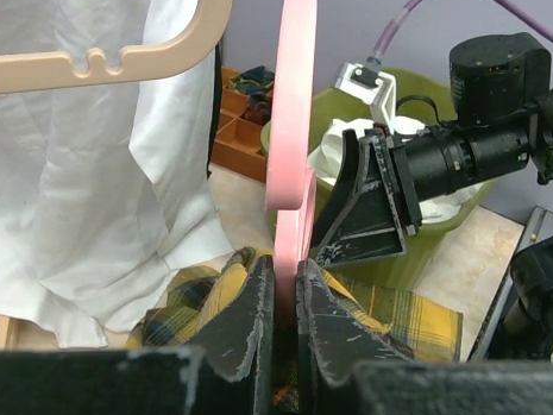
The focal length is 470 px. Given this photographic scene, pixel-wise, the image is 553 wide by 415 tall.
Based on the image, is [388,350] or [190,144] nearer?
[388,350]

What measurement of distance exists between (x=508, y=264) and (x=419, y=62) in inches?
14.78

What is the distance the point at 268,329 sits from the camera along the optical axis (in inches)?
3.66

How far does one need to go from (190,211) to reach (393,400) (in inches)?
24.69

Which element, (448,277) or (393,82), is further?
(448,277)

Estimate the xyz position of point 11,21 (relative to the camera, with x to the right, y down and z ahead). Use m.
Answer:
(-0.217, -0.152, 0.382)

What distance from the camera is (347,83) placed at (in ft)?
1.253

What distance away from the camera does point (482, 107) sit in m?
0.351

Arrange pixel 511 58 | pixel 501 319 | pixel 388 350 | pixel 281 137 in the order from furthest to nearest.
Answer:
pixel 501 319 → pixel 511 58 → pixel 281 137 → pixel 388 350

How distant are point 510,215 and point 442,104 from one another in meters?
0.254

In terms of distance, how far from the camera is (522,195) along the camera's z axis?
820 mm

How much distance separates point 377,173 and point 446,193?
72 millimetres

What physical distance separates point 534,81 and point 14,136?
489mm

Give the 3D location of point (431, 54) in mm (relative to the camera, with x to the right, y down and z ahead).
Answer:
(267, -265, 795)

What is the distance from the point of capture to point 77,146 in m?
0.436

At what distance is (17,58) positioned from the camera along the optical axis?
20.3cm

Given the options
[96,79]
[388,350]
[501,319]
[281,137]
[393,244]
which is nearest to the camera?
[388,350]

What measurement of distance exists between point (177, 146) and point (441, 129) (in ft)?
0.749

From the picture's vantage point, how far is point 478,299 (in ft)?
2.107

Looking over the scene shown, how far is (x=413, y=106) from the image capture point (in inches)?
31.87

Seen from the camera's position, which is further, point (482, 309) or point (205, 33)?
point (482, 309)

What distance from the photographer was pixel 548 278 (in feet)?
1.612

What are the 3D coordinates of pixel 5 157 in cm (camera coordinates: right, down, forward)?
(-29.6, -5.5, 50.9)
